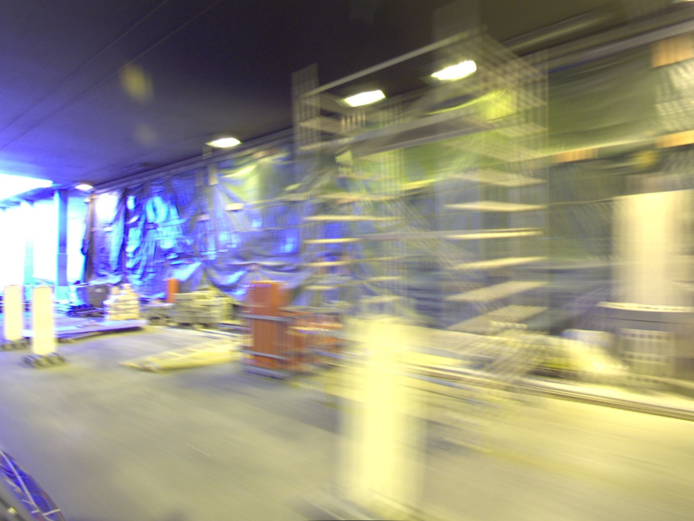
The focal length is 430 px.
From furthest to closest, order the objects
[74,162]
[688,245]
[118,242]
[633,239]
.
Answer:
[118,242] → [74,162] → [633,239] → [688,245]

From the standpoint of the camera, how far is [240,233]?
35.9 ft

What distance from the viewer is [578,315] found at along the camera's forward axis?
18.4ft

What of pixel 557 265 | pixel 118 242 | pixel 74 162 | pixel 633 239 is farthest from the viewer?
pixel 118 242

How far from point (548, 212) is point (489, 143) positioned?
318cm

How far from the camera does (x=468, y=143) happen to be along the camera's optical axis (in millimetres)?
3278

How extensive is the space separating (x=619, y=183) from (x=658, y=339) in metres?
2.02

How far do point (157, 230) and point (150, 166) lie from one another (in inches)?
76.1

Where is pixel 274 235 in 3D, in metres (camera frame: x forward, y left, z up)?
(10.15, 1.70, 0.57)

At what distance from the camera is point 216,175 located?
11.7 m

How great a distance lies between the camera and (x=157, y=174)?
44.9 feet

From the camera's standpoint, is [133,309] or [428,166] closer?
[428,166]

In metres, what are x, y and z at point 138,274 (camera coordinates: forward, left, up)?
(14.25, 6.77, -0.44)

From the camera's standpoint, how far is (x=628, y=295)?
213 inches

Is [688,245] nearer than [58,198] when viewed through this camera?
Yes

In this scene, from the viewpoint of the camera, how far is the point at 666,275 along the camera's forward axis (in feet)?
16.7

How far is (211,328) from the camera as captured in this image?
10118 millimetres

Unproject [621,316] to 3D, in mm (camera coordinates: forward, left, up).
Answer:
(5170, -3333, -661)

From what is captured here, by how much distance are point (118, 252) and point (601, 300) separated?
48.8ft

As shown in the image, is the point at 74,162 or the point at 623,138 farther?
the point at 74,162

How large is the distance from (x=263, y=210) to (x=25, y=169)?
8.63 m

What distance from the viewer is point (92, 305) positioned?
14.6m

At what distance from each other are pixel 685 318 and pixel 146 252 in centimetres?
1377
